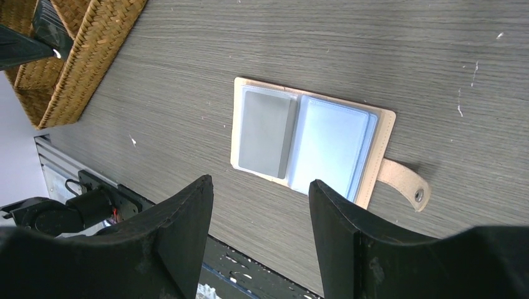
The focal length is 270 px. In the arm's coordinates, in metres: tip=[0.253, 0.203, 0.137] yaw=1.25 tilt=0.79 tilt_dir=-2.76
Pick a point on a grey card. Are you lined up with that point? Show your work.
Grey card: at (269, 105)
Where the gripper would land if lowered straight down: (333, 136)
Error right in the picture: about -0.064 m
Error up in the picture: about 0.023 m
Picture right, in the arm's axes = (cos(yaw), sin(yaw)) = (cos(1.25), sin(1.25)) = (0.315, 0.949)
Picture up, in the arm's axes = (-sin(yaw), cos(yaw)) = (-0.949, 0.315)
Move = error right * picture right + error up * picture up = -0.064 * (0.315, 0.949) + 0.023 * (-0.949, 0.315) = (-0.042, -0.053) m
New position = tip + move = (0.253, 0.203) + (-0.042, -0.053) = (0.211, 0.150) m
Length of the move = sqrt((-0.042)^2 + (-0.053)^2) = 0.068 m
Lined up (within 0.02 m)? 0.068 >= 0.02, so no
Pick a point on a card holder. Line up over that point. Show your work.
Card holder: at (368, 168)
Where the gripper would land if lowered straight down: (333, 136)
Error right in the picture: about 0.033 m
Error up in the picture: about -0.025 m
Picture right, in the arm's axes = (cos(yaw), sin(yaw)) = (cos(1.25), sin(1.25)) = (0.315, 0.949)
Picture up, in the arm's axes = (-sin(yaw), cos(yaw)) = (-0.949, 0.315)
Move = error right * picture right + error up * picture up = 0.033 * (0.315, 0.949) + (-0.025) * (-0.949, 0.315) = (0.034, 0.023) m
New position = tip + move = (0.253, 0.203) + (0.034, 0.023) = (0.287, 0.226) m
Length of the move = sqrt(0.034^2 + 0.023^2) = 0.041 m
Lined up to begin with (within 0.02 m)? 0.041 >= 0.02, so no
